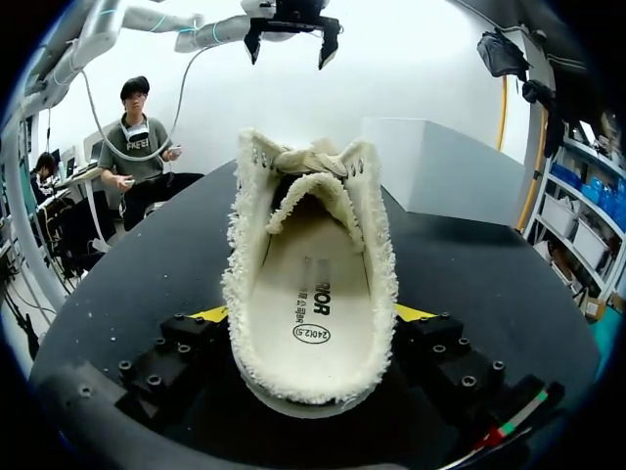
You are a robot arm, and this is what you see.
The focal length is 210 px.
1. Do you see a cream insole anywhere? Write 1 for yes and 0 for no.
1
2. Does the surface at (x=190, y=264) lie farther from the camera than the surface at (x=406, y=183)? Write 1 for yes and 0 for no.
0
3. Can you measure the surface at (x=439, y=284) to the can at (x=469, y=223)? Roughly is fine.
can not visible
